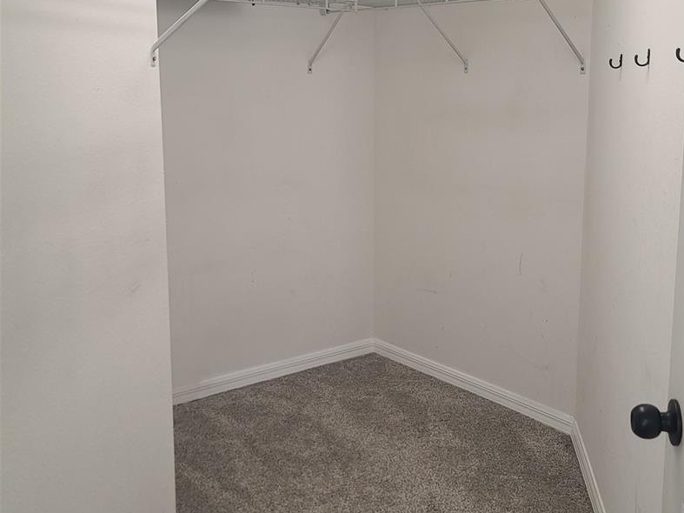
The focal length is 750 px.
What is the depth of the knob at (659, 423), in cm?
111.5
